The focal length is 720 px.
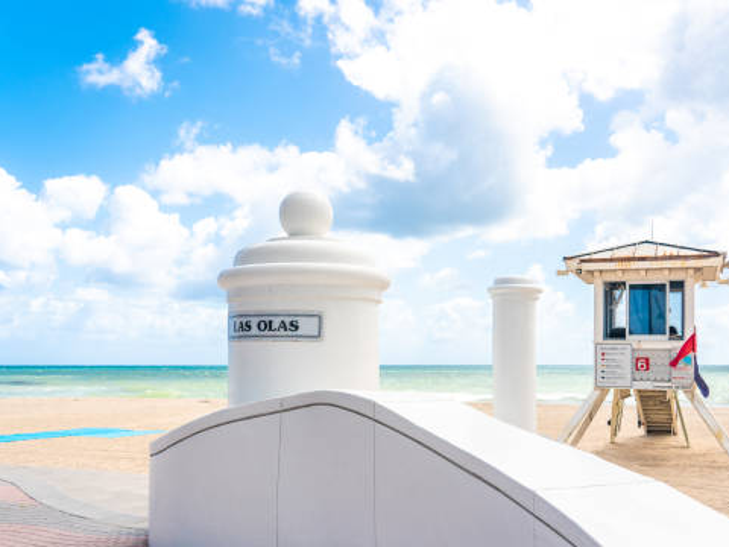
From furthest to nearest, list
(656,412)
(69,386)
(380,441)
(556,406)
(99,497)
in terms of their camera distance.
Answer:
(69,386) → (556,406) → (656,412) → (99,497) → (380,441)

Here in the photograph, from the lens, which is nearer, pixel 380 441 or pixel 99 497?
pixel 380 441

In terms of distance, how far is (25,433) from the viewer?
18.3 m

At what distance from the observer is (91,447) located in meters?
14.8

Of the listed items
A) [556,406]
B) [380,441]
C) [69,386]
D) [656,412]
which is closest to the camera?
[380,441]

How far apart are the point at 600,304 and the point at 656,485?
9.99 m

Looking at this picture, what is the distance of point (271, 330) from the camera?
4458 millimetres

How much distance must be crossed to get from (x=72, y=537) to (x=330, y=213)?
12.4 ft

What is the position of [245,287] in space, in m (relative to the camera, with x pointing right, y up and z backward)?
(-0.77, -0.09, -4.63)

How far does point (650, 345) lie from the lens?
1235cm

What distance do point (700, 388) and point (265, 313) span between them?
31.2 ft

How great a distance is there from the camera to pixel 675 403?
1503 cm

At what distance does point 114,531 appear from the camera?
6.38 metres

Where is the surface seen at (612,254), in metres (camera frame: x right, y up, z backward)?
(4.26, 0.33, -12.35)

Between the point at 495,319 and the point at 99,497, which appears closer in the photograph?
the point at 495,319

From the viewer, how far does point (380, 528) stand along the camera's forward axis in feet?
10.8

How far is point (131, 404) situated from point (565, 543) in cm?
3211

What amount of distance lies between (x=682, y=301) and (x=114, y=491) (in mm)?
9272

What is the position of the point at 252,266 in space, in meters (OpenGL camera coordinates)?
(-0.71, 0.04, -4.55)

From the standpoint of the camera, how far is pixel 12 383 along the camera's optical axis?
198 ft

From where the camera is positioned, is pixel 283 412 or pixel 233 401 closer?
pixel 283 412

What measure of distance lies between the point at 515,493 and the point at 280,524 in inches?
67.1

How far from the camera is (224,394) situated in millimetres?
50708
